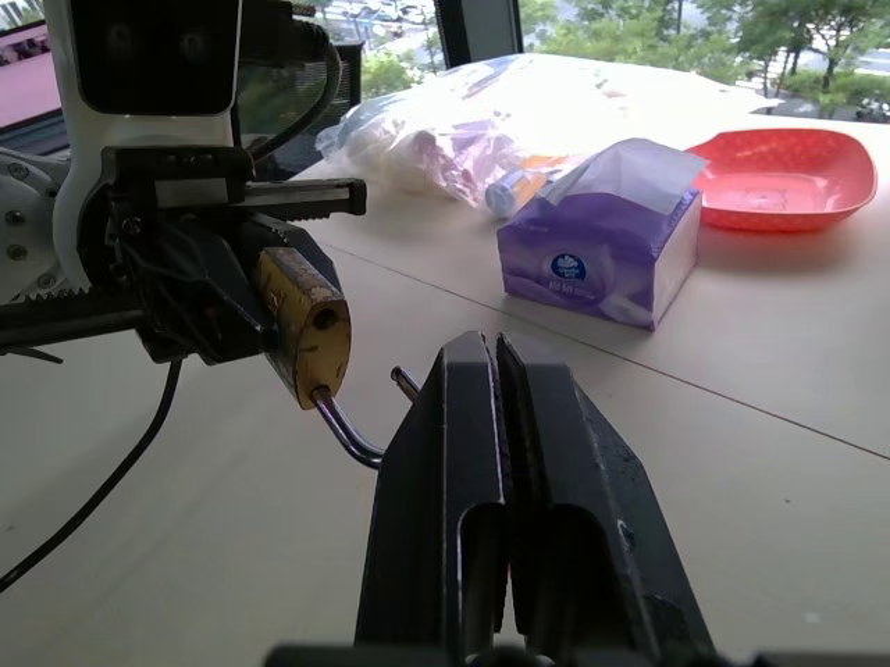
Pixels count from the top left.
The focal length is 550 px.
Prompt: How wide is the purple tissue pack where the fingers would close on it? Answer in cm. Just the number.
Response: 8.8

Prompt: Report the depth value at the purple tissue pack. Answer in cm. Just the number.
Response: 37.2

Prompt: Give me a length estimate for the purple tissue pack. Answer in cm. Just the number.
Response: 14.3

